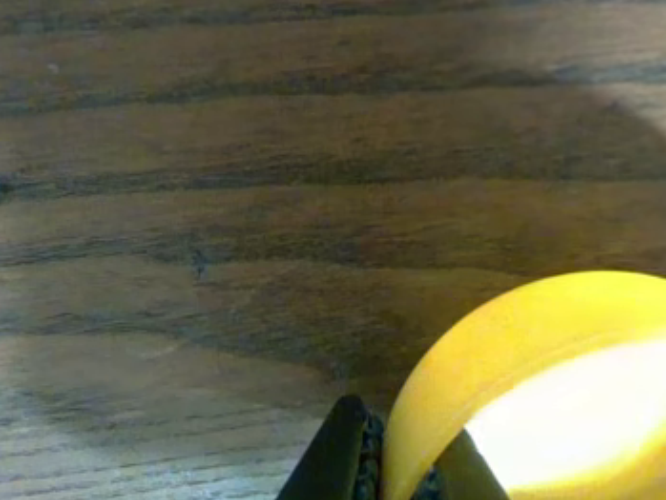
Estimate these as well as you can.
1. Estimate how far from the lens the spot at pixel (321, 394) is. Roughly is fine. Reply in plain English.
Seen from the camera, the spot at pixel (321, 394) lies at a depth of 10cm.
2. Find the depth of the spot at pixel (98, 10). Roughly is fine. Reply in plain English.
Measured from the camera, the spot at pixel (98, 10) is 8cm away.
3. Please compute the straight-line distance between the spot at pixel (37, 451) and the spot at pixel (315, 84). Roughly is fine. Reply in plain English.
The vector from the spot at pixel (37, 451) to the spot at pixel (315, 84) has a length of 7cm.
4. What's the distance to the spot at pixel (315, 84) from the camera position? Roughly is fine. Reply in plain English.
The camera sees the spot at pixel (315, 84) at a depth of 9cm.
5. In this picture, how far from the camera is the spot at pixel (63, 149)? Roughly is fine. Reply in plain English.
From where the picture was taken, the spot at pixel (63, 149) is about 9cm away.
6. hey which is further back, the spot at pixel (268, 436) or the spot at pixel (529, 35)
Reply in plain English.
When the spot at pixel (268, 436) and the spot at pixel (529, 35) are compared by camera distance, the farther is the spot at pixel (268, 436).
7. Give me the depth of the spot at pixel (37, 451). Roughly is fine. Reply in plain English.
The spot at pixel (37, 451) sits 11cm from the camera.
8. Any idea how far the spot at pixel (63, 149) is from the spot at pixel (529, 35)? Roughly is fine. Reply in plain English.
The real-world distance between the spot at pixel (63, 149) and the spot at pixel (529, 35) is approximately 7cm.
